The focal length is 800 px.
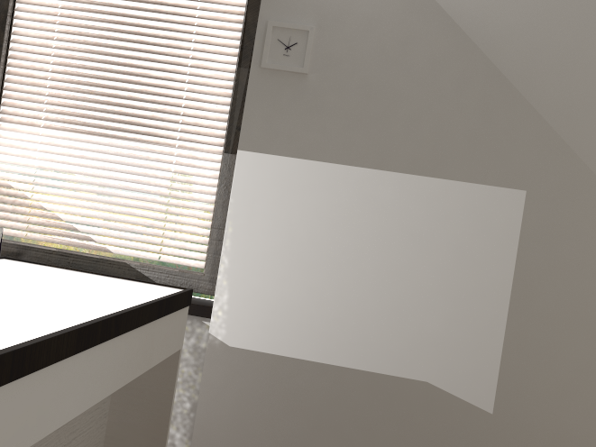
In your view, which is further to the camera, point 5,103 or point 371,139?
point 5,103

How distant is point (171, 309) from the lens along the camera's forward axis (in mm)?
2311

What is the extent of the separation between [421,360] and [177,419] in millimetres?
1014

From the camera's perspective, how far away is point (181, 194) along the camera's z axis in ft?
11.3

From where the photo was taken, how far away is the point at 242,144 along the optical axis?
309cm

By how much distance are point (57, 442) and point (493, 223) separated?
1747 mm

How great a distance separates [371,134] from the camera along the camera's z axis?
10.0ft

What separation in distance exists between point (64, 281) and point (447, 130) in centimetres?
154

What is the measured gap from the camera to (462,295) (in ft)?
9.92

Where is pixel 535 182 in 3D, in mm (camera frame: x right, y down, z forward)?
(876, -151, 3009)

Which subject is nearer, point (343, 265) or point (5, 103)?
point (343, 265)

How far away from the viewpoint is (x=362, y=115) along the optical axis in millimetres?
3059

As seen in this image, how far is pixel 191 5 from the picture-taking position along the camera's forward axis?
135 inches

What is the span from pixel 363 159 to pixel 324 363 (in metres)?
0.79

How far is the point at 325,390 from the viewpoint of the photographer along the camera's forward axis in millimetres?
3059

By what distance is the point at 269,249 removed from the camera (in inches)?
121

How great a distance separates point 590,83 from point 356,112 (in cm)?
85

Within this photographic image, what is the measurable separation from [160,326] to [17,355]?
3.24 feet

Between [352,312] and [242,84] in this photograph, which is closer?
[352,312]

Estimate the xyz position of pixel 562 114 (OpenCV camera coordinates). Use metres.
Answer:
(0.97, -0.40, 3.00)

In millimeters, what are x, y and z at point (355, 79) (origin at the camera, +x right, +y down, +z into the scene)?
(218, -545, 3063)
